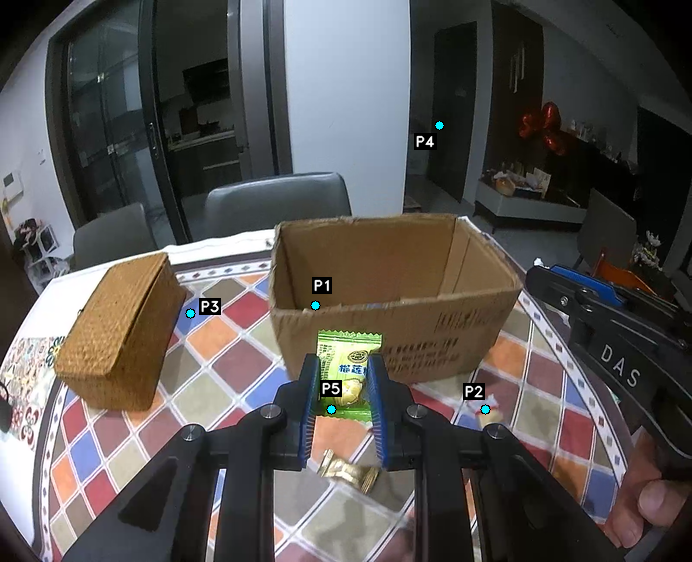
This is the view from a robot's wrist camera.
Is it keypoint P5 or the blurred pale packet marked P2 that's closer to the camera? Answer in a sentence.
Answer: Of keypoint P5 and the blurred pale packet marked P2, the lower depth value goes to keypoint P5.
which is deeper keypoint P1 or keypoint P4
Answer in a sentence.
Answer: In terms of distance to the camera, between keypoint P1 and keypoint P4 the larger belongs to keypoint P4.
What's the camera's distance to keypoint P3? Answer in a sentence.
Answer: The estimated depth of keypoint P3 from the camera is 0.403m.
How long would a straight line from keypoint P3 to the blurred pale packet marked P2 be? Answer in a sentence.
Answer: The segment joining keypoint P3 and the blurred pale packet marked P2 has a length of 0.462m.
